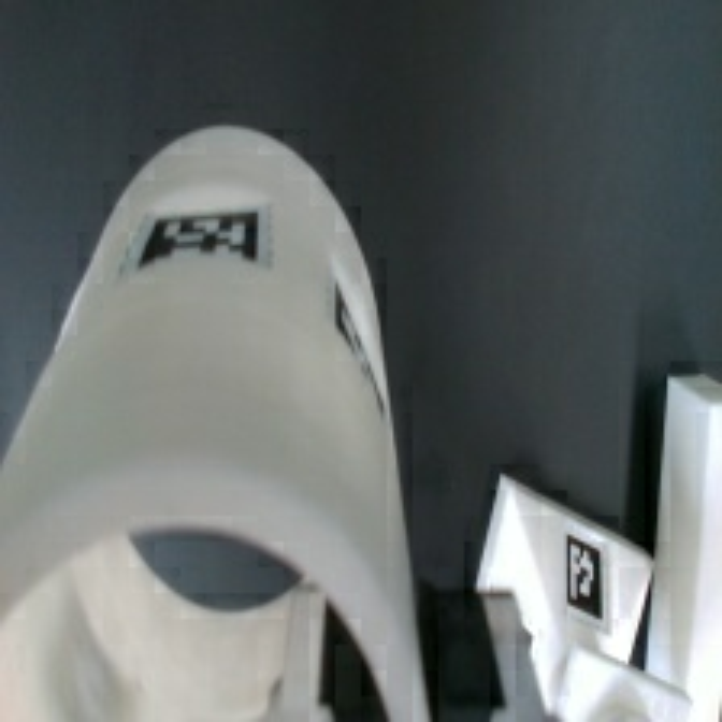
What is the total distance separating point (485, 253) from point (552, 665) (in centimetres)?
12.2

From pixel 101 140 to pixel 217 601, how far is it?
0.432 ft

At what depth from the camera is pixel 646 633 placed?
0.924 ft

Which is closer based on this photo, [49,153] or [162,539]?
[49,153]

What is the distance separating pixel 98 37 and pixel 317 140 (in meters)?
0.095

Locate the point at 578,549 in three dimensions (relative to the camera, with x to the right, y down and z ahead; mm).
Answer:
(107, 55, 256)

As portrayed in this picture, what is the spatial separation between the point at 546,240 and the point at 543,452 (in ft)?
0.202

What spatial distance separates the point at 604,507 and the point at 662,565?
35 millimetres

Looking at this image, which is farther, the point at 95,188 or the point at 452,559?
the point at 452,559

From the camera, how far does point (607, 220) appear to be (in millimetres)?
252

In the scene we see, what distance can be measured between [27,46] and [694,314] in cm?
32.1

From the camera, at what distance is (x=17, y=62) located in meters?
0.213

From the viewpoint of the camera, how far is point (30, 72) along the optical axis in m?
0.214

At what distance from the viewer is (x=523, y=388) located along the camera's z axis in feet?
0.846

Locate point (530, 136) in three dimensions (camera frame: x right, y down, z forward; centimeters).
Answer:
(7.8, -5.8, 24.3)

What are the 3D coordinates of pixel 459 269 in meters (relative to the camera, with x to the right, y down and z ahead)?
(0.045, -0.023, 0.246)

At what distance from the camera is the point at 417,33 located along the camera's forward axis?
0.231 meters

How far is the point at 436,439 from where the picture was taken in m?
0.256

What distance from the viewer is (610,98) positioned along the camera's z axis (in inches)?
9.64

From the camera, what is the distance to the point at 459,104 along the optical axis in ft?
0.777

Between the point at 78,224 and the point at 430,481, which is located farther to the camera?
the point at 430,481
